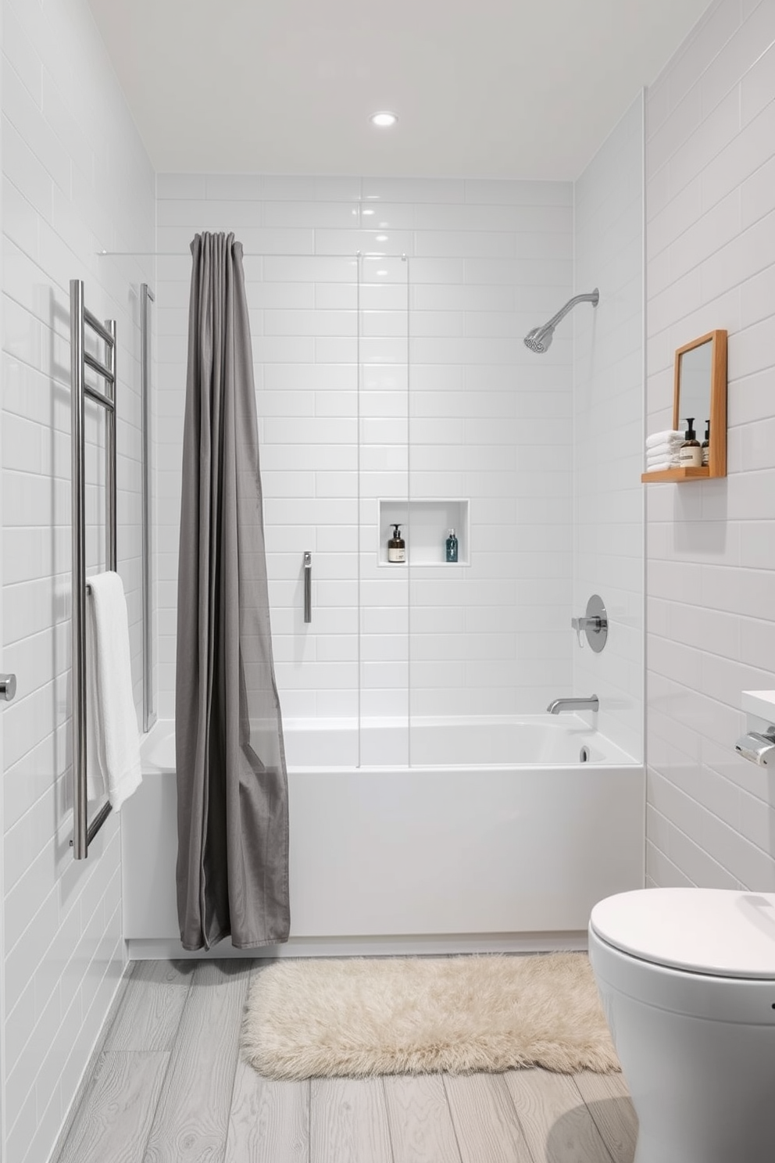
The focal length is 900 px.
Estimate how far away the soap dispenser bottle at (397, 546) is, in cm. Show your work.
Edge pixels: (396, 523), (396, 564)
Physical size ~ 12.2 cm
Apparent size = 564 - 523 = 41 px
Distance from the camera = focal length * physical size / apparent size = 900 * 12.2 / 41 = 267.8 cm
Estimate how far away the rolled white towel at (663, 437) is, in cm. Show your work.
Edge pixels: (646, 440), (684, 436)
Physical size ~ 10.1 cm
Apparent size = sqrt((684 - 646)**2 + (440 - 436)**2) = 38 px
Distance from the camera = focal length * physical size / apparent size = 900 * 10.1 / 38 = 239.2 cm
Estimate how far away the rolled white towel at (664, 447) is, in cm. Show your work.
Edge pixels: (646, 452), (682, 443)
Physical size ~ 9.9 cm
Apparent size = sqrt((682 - 646)**2 + (452 - 443)**2) = 37 px
Distance from the camera = focal length * physical size / apparent size = 900 * 9.9 / 37 = 240.8 cm
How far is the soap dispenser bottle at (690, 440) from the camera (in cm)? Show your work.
Edge pixels: (690, 418), (690, 467)
Physical size ~ 12.5 cm
Apparent size = 467 - 418 = 49 px
Distance from the camera = focal length * physical size / apparent size = 900 * 12.5 / 49 = 229.6 cm
